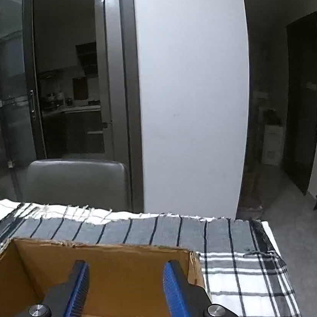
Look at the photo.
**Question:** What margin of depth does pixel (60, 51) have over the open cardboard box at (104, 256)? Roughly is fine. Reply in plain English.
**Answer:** Approximately 3.0 metres.

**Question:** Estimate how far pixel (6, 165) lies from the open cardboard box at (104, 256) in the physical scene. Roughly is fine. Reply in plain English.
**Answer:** Roughly 1.8 metres.

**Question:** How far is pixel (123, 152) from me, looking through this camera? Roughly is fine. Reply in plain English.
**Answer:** Pixel (123, 152) sits about 1.5 metres away.

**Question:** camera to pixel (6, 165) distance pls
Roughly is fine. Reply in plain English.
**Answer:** Close to 1.6 metres.

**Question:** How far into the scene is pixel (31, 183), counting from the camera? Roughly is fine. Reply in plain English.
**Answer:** Depth: 0.7 metres.

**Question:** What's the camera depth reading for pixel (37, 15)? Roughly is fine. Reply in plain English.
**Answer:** 3.0 metres.

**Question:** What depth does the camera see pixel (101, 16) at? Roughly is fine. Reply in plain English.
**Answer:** Maybe 1.4 metres.

